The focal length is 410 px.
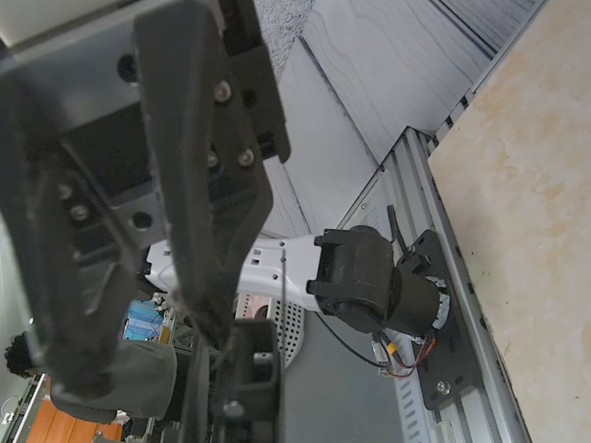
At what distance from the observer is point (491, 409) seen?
35.3 cm

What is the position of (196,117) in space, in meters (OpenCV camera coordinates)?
(-0.022, -0.020, 0.093)

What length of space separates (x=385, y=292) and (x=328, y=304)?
54 mm

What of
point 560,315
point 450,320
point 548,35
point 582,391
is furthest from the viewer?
point 548,35

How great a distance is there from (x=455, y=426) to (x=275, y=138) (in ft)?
1.125

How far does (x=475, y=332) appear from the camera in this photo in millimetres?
392

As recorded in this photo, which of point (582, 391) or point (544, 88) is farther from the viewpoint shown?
point (544, 88)

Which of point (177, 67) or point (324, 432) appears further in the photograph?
point (324, 432)

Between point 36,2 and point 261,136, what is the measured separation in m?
0.071

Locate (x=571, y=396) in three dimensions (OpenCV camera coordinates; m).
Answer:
(0.200, 0.120, 0.295)

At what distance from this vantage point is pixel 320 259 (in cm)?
39.8

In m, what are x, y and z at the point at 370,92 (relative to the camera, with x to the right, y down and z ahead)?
(0.104, -0.164, 0.611)

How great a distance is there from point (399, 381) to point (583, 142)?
28.2 cm

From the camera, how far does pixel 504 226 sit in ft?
1.349

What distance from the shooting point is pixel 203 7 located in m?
0.099

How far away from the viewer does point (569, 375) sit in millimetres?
302

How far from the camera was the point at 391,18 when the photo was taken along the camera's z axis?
21.82 inches

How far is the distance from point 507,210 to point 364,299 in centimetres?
16.6

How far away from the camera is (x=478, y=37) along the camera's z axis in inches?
22.06

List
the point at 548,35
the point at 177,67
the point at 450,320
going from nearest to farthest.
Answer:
the point at 177,67, the point at 450,320, the point at 548,35

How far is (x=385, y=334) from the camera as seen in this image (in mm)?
506

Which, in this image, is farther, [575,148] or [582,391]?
[575,148]
